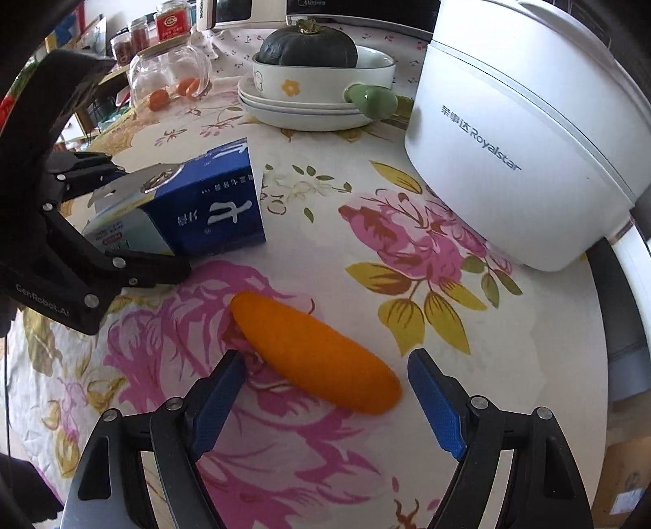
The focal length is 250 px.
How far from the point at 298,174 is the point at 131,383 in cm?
18.8

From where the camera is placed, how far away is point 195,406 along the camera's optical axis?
0.069 m

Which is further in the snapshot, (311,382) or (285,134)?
(285,134)

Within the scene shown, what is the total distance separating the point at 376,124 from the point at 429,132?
0.113 m

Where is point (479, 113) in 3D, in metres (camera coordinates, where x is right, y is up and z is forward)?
(0.089, 0.101, 0.099)

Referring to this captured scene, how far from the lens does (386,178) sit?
7.46 inches

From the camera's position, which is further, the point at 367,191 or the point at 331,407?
the point at 367,191

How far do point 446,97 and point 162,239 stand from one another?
0.196 m

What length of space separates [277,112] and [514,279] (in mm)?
245

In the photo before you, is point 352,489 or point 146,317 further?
point 146,317

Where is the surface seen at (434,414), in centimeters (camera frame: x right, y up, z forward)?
(4.1, -4.9, 8.1)

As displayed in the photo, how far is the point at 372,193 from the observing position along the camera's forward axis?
179 millimetres

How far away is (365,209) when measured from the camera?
0.559 feet

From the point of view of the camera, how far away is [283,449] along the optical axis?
99mm

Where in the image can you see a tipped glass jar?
(167,73)

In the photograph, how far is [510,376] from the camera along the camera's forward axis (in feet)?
0.397

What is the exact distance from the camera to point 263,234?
143mm

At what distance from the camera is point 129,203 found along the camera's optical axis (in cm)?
10.2
